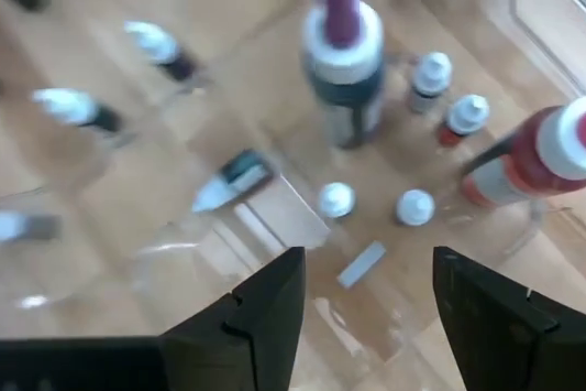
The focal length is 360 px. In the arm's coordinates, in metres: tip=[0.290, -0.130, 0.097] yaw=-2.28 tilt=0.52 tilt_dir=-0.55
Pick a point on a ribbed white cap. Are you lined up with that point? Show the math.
Ribbed white cap: pixel (468, 111)
Going straight down, the gripper lands at: (374, 258)
Offset right in the picture ≈ 0.048 m
Offset up in the picture ≈ 0.074 m
Picture right, in the arm's axes = (cos(yaw), sin(yaw)) = (cos(-2.28), sin(-2.28)) = (-0.651, -0.759)
Picture up, in the arm's axes = (-sin(yaw), cos(yaw)) = (0.759, -0.651)
Move = offset right * picture right + offset up * picture up = 0.048 * (-0.651, -0.759) + 0.074 * (0.759, -0.651) = (0.025, -0.085) m
New position = tip + move = (0.290, -0.130) + (0.025, -0.085) = (0.315, -0.215) m
Distance to move = sqrt(0.025^2 + (-0.085)^2) = 0.089 m
Lined up (within 0.02 m)? 0.089 >= 0.02, so no
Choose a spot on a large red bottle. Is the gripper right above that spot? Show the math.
Large red bottle: pixel (573, 142)
Going straight down, the gripper lands at: (374, 258)
Offset right in the picture ≈ 0.068 m
Offset up in the picture ≈ 0.040 m
Picture right, in the arm's axes = (cos(yaw), sin(yaw)) = (cos(-2.28), sin(-2.28)) = (-0.651, -0.759)
Picture up, in the arm's axes = (-sin(yaw), cos(yaw)) = (0.759, -0.651)
Move = offset right * picture right + offset up * picture up = 0.068 * (-0.651, -0.759) + 0.040 * (0.759, -0.651) = (-0.014, -0.078) m
New position = tip + move = (0.290, -0.130) + (-0.014, -0.078) = (0.276, -0.208) m
Distance to move = sqrt((-0.014)^2 + (-0.078)^2) = 0.079 m
Lined up (within 0.02 m)? 0.079 >= 0.02, so no
